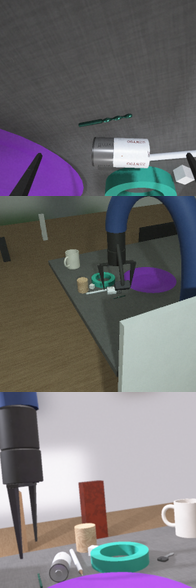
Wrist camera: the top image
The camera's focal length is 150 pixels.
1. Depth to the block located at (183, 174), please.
Roughly 18.4 centimeters from the viewpoint.
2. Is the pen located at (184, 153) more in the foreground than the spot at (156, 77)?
No
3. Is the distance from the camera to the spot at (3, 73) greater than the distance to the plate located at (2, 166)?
No
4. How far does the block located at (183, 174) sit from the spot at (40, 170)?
Roughly 20.9 centimeters.
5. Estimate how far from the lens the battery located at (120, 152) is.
Estimated at 15.1 centimeters.
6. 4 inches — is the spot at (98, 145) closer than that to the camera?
No
